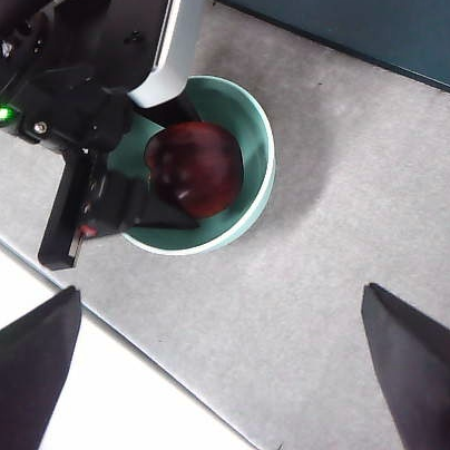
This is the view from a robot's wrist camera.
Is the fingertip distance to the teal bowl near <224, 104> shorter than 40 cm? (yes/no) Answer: yes
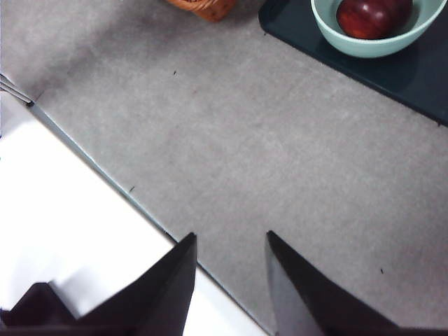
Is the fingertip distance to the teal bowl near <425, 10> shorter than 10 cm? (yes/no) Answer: no
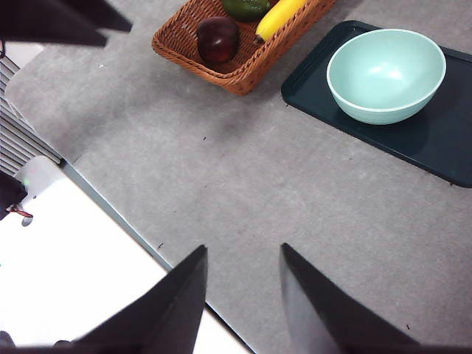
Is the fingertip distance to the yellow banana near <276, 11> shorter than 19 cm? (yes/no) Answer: no
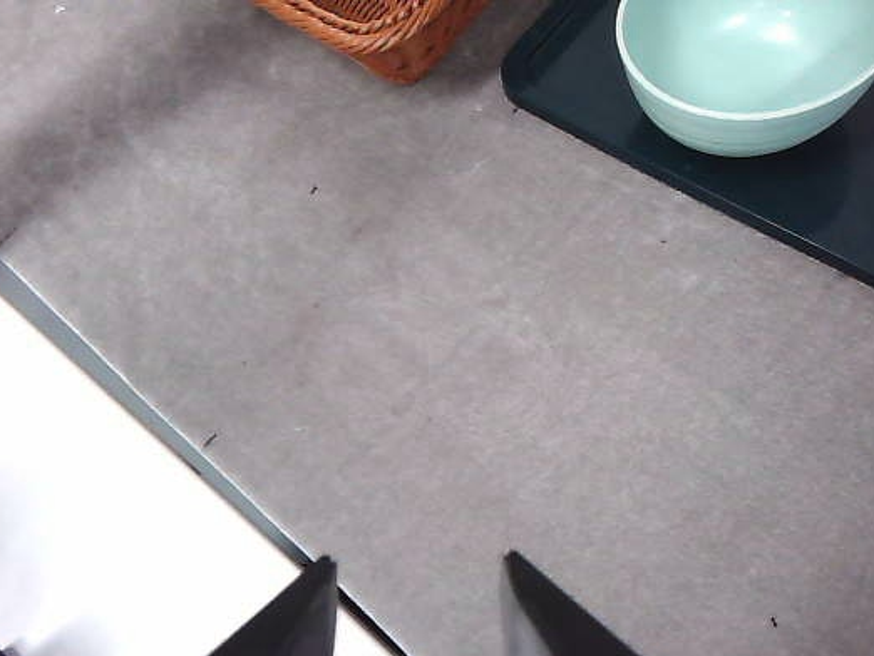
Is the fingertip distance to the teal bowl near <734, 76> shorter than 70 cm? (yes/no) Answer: yes
